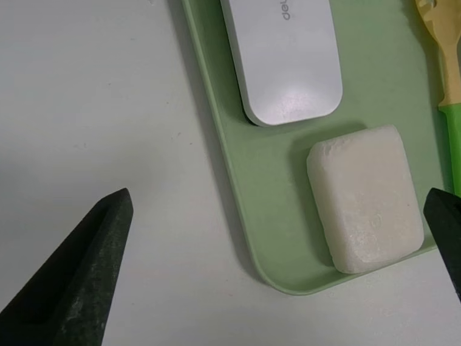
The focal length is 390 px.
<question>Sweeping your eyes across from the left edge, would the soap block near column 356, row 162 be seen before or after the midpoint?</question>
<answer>After</answer>
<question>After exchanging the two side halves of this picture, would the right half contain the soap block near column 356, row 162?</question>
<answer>No</answer>
